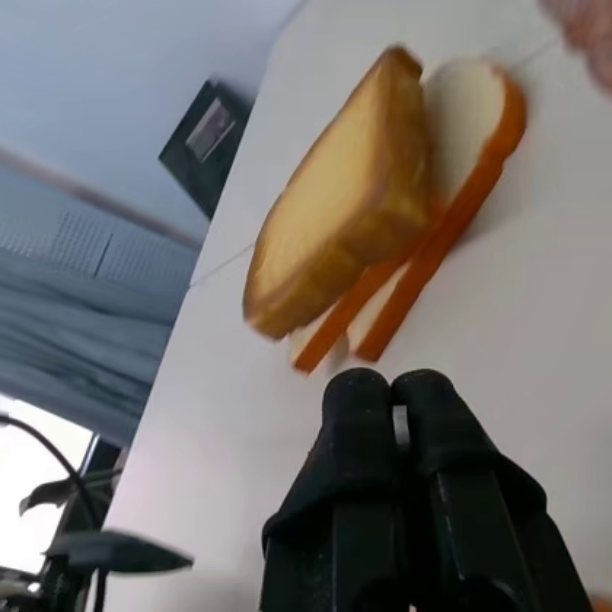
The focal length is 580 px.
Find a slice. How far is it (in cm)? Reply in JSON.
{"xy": [351, 207], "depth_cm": 23.7}
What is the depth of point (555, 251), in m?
0.19
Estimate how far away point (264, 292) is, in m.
0.30
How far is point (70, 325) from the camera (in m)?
1.34
